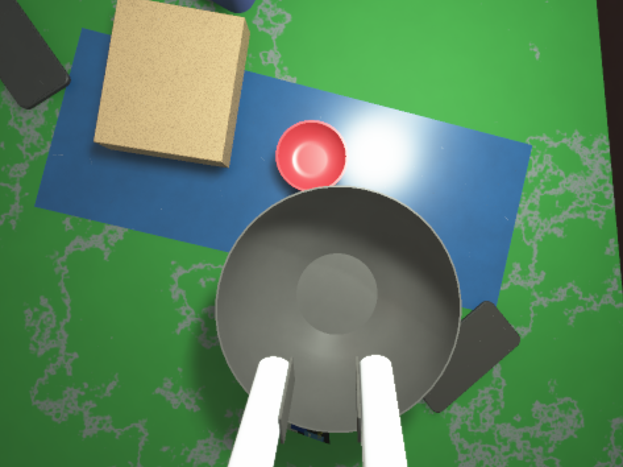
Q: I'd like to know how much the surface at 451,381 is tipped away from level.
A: 0 deg
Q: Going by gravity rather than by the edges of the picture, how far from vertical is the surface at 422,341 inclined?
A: 28 deg
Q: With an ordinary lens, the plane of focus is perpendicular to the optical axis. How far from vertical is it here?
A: 87 deg
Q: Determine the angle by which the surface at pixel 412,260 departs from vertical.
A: 37 deg
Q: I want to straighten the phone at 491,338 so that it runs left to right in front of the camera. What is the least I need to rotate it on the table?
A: 39 deg
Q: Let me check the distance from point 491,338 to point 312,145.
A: 361 millimeters
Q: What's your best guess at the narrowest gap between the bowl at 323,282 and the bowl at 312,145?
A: 41 millimeters
